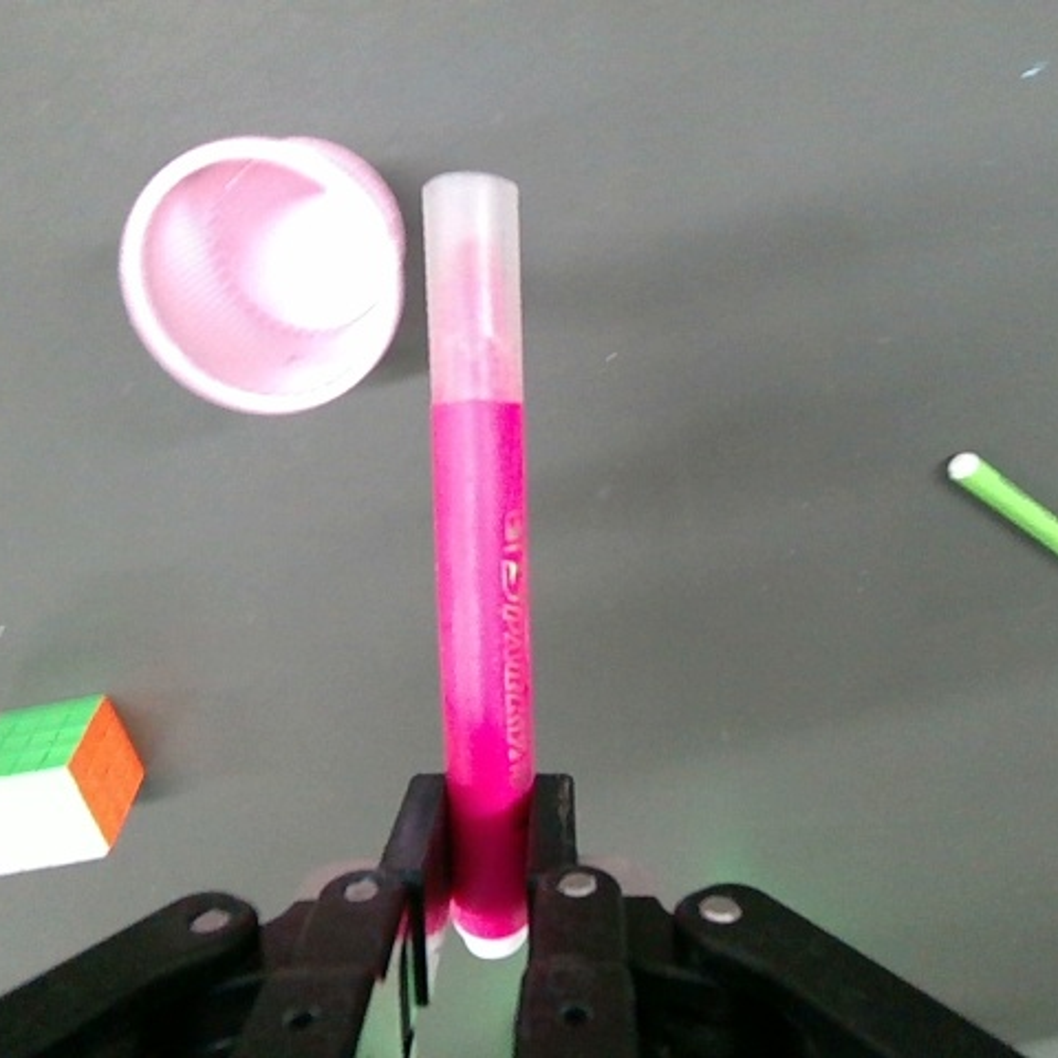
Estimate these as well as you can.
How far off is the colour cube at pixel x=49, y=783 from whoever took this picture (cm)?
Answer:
42 centimeters
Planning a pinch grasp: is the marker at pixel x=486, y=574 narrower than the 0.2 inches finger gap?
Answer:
no
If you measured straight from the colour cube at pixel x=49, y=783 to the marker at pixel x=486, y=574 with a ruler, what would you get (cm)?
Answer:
39 centimeters
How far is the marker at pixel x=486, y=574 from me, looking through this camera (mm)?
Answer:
139 millimeters
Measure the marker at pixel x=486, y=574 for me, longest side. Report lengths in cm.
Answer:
13 centimeters
